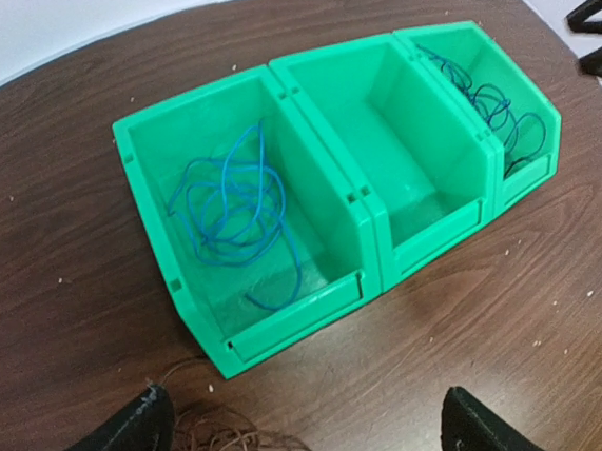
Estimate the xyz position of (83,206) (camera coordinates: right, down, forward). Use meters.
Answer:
(-0.191, -0.017, 0.272)

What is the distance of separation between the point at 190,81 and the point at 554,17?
2.284 ft

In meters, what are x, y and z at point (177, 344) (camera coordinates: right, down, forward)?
(-0.090, 0.087, 0.240)

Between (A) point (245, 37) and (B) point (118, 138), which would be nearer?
(B) point (118, 138)

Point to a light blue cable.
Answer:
[234, 200]

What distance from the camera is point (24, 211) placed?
263 millimetres

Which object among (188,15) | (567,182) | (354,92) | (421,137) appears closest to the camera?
(421,137)

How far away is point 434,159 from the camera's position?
291 mm

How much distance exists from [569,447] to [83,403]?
42.9cm

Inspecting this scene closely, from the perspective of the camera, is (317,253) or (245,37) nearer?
(317,253)

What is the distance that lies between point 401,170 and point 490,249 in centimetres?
11.2

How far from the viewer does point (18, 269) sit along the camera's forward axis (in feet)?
0.796

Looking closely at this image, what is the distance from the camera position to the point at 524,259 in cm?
29.4

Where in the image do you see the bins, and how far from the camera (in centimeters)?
[374,207], 20.6 centimeters

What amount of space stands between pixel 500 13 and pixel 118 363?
71.4 centimetres

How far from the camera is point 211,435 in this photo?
0.217 m

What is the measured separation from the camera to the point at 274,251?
0.894ft

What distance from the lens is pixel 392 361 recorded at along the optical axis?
0.250m

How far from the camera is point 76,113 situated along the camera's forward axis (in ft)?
1.010
